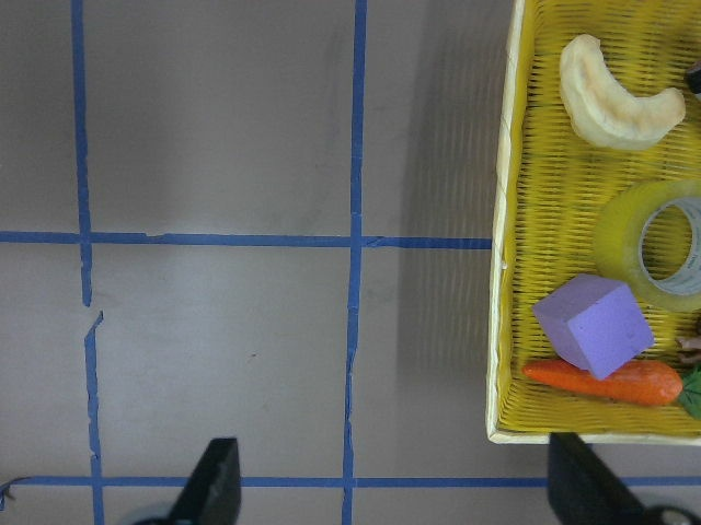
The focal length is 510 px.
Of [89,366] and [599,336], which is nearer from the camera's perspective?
[599,336]

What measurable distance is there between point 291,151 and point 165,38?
142mm

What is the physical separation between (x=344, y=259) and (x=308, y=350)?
0.305 feet

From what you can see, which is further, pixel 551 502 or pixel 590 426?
pixel 590 426

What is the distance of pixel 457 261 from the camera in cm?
47.0

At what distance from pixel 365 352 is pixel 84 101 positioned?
0.335 metres

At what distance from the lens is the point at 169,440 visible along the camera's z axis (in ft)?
1.606

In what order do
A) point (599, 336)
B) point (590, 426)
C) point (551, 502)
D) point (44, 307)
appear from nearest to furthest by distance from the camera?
point (551, 502) < point (599, 336) < point (590, 426) < point (44, 307)

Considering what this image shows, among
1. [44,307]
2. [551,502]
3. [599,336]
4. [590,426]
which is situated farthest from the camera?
[44,307]

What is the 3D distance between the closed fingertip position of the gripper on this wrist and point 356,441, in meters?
0.354

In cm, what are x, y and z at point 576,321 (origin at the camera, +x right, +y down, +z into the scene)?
(17.8, 4.5, 40.2)

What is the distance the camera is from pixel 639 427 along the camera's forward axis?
1.424ft

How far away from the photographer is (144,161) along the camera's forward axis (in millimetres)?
448

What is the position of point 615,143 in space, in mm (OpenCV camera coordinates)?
(216, -99, 417)

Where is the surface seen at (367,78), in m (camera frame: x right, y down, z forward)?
(0.013, -0.162, 0.443)

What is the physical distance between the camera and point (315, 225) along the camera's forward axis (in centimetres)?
46.1

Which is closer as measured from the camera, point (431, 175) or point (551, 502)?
point (551, 502)

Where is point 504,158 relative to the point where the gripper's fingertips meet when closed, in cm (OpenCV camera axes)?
(10.4, -13.9, 22.9)

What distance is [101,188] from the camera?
17.74 inches

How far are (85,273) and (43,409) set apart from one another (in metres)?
0.141

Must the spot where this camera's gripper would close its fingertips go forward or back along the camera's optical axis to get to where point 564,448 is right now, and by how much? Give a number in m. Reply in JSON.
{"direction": "back", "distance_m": 0.026}

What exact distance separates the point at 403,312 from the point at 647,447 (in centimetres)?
28.4

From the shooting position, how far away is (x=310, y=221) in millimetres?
461

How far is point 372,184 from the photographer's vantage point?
1.499ft

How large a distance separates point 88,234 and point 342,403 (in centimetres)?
28.0

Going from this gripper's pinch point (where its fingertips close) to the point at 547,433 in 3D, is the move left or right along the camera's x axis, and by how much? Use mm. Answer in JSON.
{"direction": "right", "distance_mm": 149}

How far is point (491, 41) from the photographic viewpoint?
44.1cm
